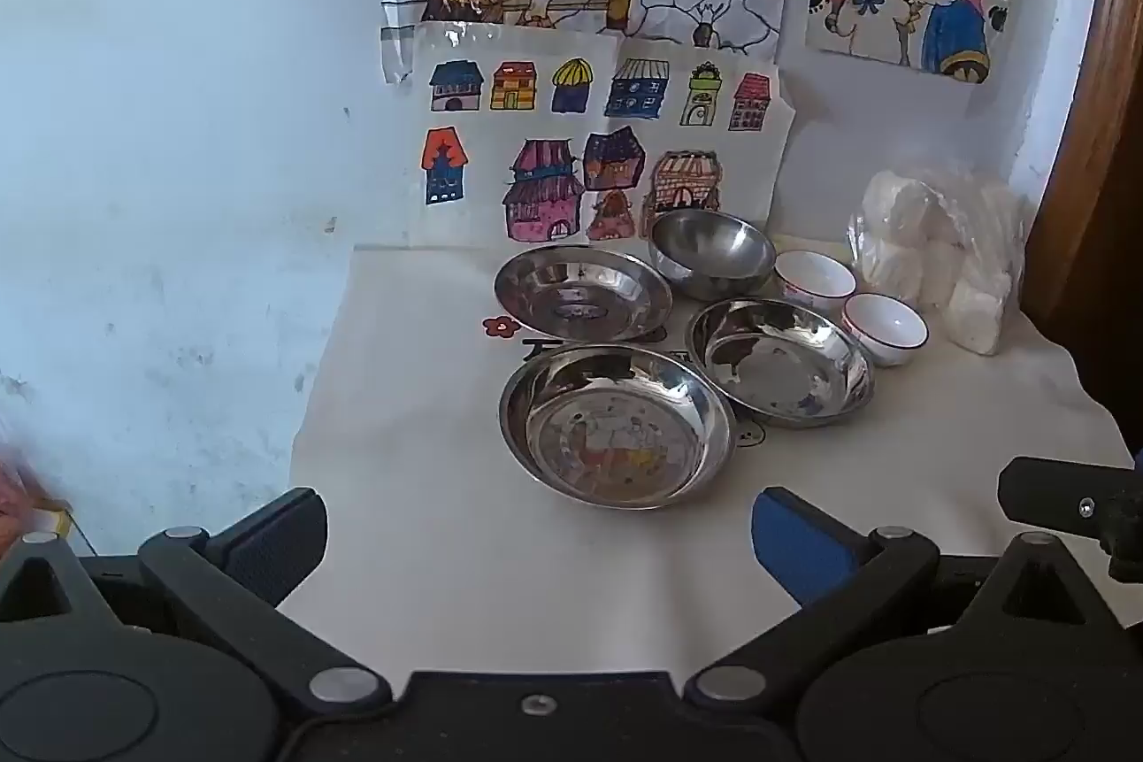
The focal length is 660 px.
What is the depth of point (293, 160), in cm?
60.8
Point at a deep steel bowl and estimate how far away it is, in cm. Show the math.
Pixel: (735, 246)
Edge pixels: (649, 239), (770, 273)
Size in pixels = sqrt((770 - 649)^2 + (273 - 239)^2) = 126 px
Actual size ≈ 12.3 cm
Depth = focal length * actual size / size in pixels = 660 * 12.3 / 126 = 64.4 cm
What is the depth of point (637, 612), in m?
0.37
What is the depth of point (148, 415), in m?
0.80
